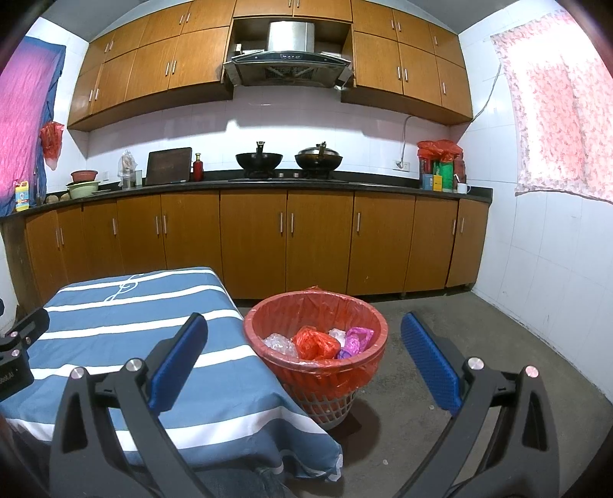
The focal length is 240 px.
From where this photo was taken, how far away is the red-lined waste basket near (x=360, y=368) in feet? 1.1 ft or so.
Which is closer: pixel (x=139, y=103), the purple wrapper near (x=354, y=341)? Going with the purple wrapper near (x=354, y=341).
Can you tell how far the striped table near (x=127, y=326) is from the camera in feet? Depth: 1.2 ft.
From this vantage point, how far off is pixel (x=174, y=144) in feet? Maybe 5.2 ft.
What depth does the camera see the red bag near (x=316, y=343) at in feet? It's roughly 1.3 ft from the lens.
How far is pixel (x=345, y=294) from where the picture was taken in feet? It's roughly 4.8 ft from the lens.
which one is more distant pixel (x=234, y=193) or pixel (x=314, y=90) It's pixel (x=314, y=90).
